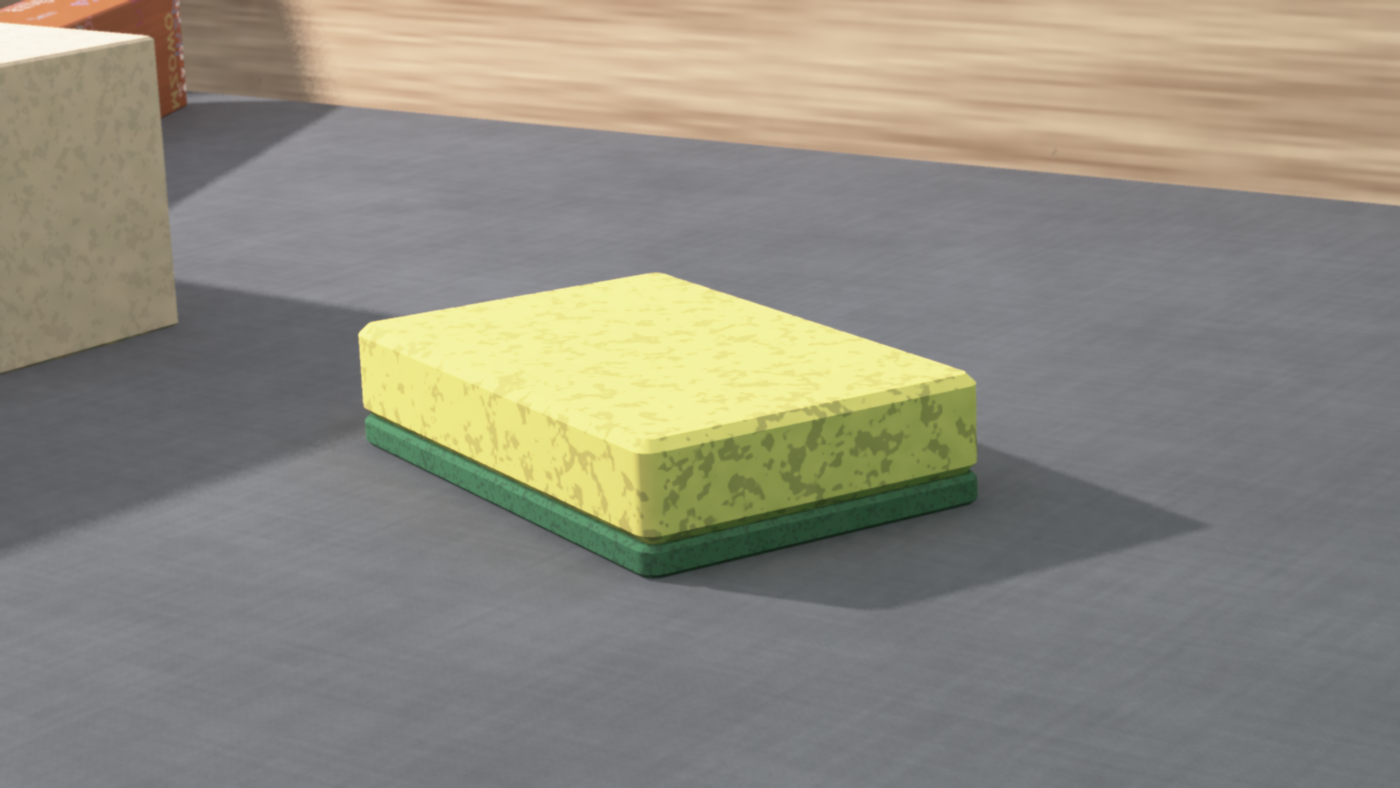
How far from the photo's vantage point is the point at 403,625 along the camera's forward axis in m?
0.493

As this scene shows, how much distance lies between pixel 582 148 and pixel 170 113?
0.172 m

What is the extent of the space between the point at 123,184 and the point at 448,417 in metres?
0.159

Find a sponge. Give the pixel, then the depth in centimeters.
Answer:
(670, 420), 51.7 centimeters

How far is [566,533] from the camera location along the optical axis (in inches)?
20.95

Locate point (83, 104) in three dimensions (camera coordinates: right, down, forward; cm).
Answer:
(-14.2, -6.7, 67.4)

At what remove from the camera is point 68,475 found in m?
0.587

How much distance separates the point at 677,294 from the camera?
0.610m

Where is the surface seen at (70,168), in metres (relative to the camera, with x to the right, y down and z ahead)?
(-0.145, -0.052, 0.674)

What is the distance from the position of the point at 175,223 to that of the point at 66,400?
0.622 feet

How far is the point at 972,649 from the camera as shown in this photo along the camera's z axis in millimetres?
472

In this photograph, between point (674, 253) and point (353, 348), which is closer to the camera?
point (353, 348)

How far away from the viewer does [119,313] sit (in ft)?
2.268

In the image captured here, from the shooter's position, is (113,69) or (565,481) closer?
(565,481)

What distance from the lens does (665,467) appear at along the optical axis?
1.661 feet

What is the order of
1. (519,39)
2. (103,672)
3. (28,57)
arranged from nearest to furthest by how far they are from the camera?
(103,672)
(28,57)
(519,39)

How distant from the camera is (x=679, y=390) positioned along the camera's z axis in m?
0.536
